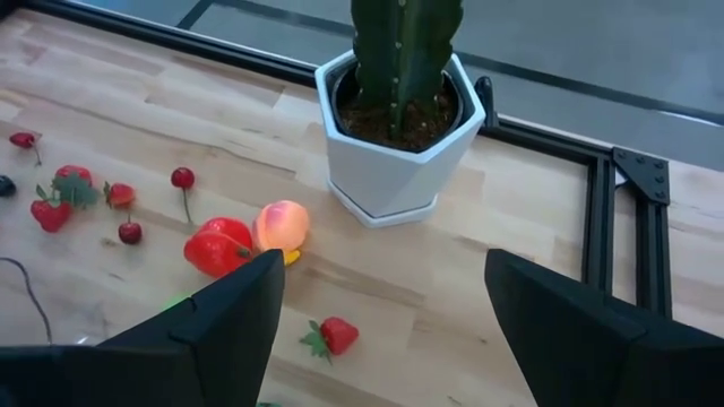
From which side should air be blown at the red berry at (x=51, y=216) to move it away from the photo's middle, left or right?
right

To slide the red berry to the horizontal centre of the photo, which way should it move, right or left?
right

